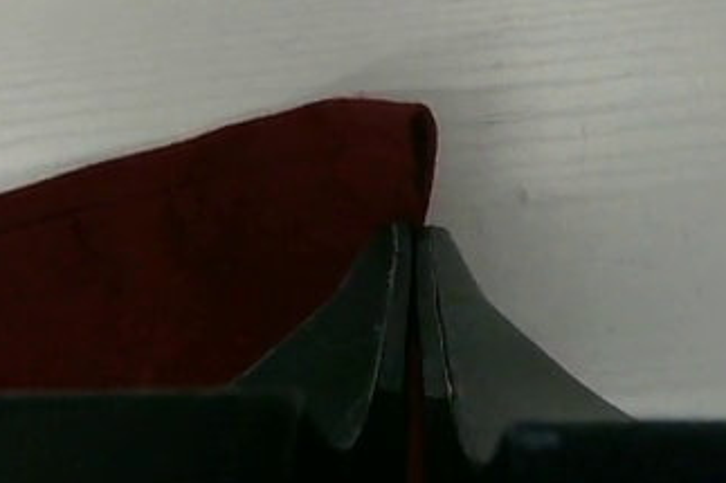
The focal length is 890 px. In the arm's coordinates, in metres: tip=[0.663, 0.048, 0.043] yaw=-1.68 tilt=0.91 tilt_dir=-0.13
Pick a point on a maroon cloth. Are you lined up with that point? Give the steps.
Maroon cloth: at (162, 266)
Spot straight below the gripper: (412, 236)
Gap right in the picture ~ -0.046 m
Gap up in the picture ~ -0.005 m
Picture right, in the arm's axes = (cos(yaw), sin(yaw)) = (cos(-1.68), sin(-1.68)) = (-0.109, -0.994)
Picture up, in the arm's axes = (-sin(yaw), cos(yaw)) = (0.994, -0.109)
Move = gap right * picture right + gap up * picture up = -0.046 * (-0.109, -0.994) + (-0.005) * (0.994, -0.109) = (0.000, 0.046) m
Goal = tip + move = (0.663, 0.048) + (0.000, 0.046) = (0.663, 0.094) m
Distance to move = sqrt(0.000**2 + 0.046**2) = 0.046 m
Lined up (within 0.02 m)? 0.046 >= 0.02, so no
